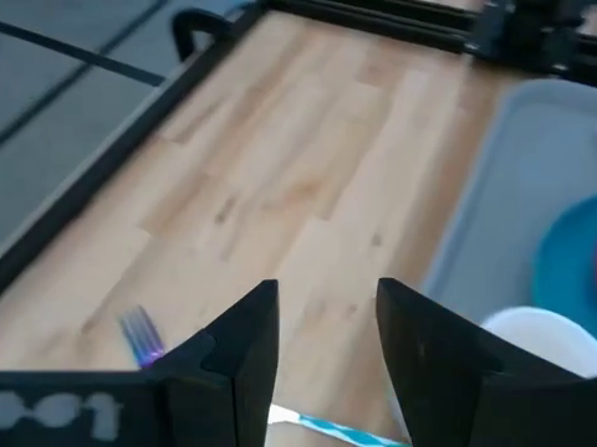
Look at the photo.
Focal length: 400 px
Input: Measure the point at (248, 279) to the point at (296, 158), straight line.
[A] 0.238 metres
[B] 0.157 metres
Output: [B] 0.157 metres
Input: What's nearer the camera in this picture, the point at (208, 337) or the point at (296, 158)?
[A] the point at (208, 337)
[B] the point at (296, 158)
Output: [A] the point at (208, 337)
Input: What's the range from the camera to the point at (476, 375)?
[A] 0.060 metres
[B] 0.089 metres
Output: [A] 0.060 metres
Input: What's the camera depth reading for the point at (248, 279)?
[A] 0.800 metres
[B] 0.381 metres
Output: [B] 0.381 metres
